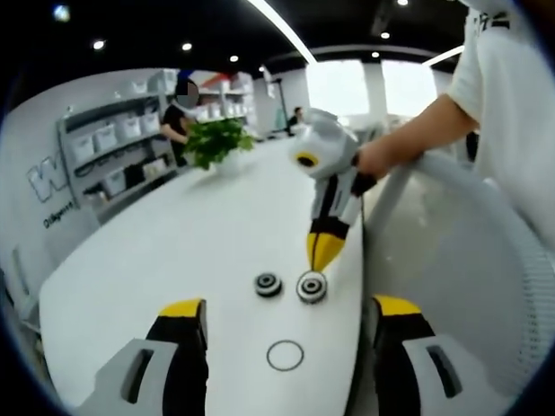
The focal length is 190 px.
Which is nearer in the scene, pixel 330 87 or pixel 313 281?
pixel 313 281

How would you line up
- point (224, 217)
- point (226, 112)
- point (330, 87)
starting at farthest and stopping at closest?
point (330, 87), point (226, 112), point (224, 217)

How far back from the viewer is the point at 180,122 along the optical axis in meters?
1.364

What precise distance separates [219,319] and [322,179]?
25.6 centimetres

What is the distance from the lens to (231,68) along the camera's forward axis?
3604 mm

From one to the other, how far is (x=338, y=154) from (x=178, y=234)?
1.556ft

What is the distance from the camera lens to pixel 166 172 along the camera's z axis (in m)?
2.180

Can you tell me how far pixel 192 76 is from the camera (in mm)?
2813

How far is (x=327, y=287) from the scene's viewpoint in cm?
26.2

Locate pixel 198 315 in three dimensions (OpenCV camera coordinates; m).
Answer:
(-0.042, 0.055, 0.081)

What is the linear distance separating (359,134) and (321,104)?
162.60 inches

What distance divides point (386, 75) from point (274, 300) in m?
5.545

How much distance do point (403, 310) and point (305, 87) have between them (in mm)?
5449

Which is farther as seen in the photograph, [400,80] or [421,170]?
[400,80]

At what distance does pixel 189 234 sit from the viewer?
482 mm

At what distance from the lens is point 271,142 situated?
5.797 ft

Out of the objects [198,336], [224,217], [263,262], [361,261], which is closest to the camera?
[198,336]

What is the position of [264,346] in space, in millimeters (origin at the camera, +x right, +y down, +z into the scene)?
(-18, 173, 194)

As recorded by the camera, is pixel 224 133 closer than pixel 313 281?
No

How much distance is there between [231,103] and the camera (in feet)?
11.233

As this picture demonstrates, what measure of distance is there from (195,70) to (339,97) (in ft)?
11.544

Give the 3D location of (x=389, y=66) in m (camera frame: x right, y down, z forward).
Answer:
(2.838, -3.720, 3.278)

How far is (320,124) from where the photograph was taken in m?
0.203
